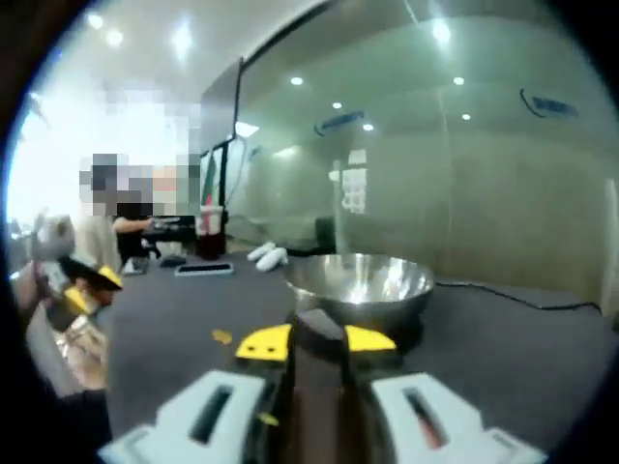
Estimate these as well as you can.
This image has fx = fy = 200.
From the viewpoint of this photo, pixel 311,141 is 82 centimetres away.
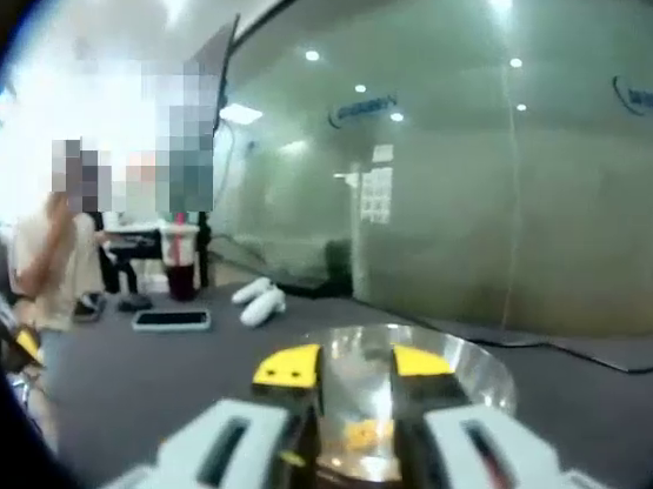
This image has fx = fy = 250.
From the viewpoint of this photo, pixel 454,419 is 5 centimetres away.
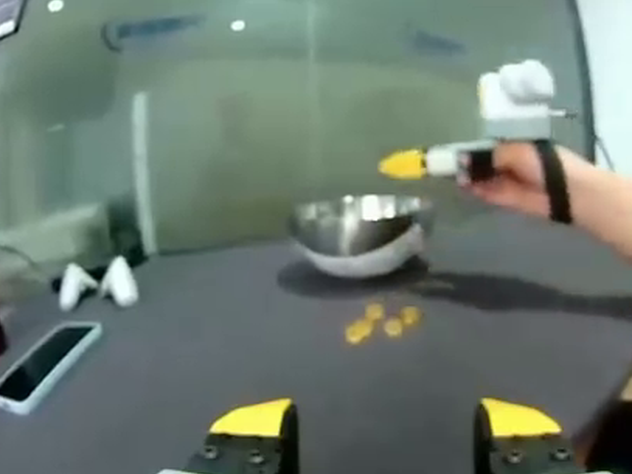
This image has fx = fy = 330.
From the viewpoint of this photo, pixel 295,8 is 69 centimetres away.
